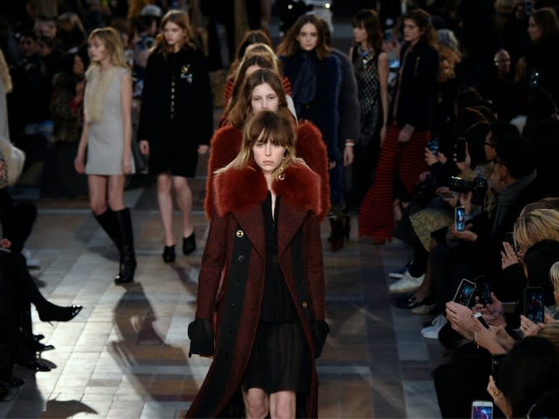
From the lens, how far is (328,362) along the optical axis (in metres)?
15.6

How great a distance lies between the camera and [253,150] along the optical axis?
1159cm

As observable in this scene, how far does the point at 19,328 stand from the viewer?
594 inches

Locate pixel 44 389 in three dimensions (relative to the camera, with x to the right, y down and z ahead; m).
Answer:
(-1.46, 1.12, 14.69)

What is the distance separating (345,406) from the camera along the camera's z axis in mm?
14198

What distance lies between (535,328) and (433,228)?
6.58 m

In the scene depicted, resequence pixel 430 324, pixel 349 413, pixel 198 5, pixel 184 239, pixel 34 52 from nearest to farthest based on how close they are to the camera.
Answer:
pixel 349 413, pixel 430 324, pixel 184 239, pixel 34 52, pixel 198 5

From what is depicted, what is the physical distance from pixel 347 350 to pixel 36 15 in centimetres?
2225

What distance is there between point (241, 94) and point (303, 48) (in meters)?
4.17

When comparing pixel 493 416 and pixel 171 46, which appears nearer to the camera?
pixel 493 416

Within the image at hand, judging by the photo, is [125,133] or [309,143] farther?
[125,133]

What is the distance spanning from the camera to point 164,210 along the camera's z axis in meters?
19.9

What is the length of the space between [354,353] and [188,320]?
173cm

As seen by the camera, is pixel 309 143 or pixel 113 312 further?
pixel 113 312

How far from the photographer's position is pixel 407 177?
20.5 m

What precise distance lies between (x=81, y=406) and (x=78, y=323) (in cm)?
295

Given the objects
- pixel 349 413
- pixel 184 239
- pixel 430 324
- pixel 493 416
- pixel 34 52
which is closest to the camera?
pixel 493 416

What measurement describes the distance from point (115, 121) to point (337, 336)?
3.07m

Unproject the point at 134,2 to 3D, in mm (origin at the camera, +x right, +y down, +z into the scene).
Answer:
(-2238, -3215, 36518)

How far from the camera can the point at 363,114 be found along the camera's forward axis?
21.5 m

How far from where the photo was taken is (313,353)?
11478 millimetres

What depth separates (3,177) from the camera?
60.6 feet

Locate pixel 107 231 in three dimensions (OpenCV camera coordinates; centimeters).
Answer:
(-140, 18, 1918)
